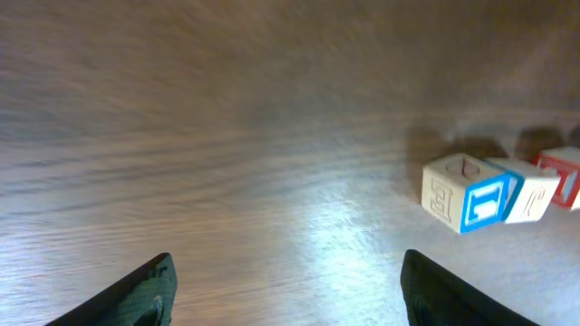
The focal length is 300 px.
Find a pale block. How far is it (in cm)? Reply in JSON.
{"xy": [464, 197], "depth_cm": 15.0}
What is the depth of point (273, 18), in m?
0.120
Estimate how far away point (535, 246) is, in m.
0.249
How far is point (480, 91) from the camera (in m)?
0.167
